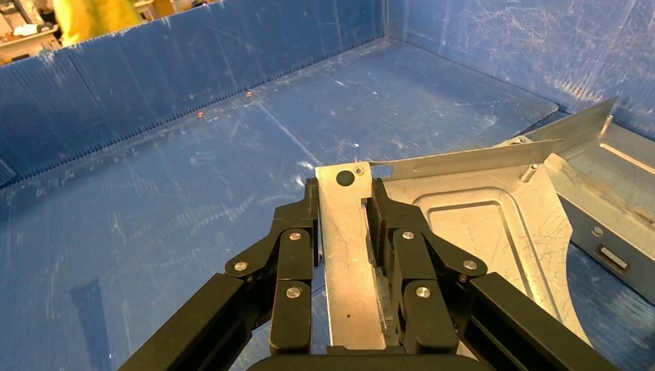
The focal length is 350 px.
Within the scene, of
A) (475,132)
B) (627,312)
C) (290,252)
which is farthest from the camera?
(475,132)

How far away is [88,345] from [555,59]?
371mm

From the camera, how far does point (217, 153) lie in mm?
295

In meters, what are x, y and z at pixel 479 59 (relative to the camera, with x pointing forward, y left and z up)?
(0.337, -0.144, 0.120)

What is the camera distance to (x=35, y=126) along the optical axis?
0.954 feet

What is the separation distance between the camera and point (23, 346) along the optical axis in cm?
19.0

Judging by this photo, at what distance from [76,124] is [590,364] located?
37.2 cm

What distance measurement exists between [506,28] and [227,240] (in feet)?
0.939

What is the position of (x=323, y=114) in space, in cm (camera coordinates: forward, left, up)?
(31.7, 0.4, 6.4)

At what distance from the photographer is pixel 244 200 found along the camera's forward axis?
25.1cm

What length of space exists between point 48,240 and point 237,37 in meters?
0.234

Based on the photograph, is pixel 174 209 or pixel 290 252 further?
pixel 174 209

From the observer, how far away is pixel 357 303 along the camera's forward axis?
129mm

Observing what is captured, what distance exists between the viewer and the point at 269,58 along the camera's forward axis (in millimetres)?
366

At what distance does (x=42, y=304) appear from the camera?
8.18 inches

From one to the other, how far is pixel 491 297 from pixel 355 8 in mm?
372

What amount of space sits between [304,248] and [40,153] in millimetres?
311

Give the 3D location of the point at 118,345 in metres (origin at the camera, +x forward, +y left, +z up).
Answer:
(0.183, 0.110, -0.085)

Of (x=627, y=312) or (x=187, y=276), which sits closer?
(x=627, y=312)

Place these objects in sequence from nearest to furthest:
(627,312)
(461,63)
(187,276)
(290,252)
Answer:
(290,252) → (627,312) → (187,276) → (461,63)

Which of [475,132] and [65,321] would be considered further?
[475,132]

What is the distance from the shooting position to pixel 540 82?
0.295 m

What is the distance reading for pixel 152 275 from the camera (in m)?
0.213
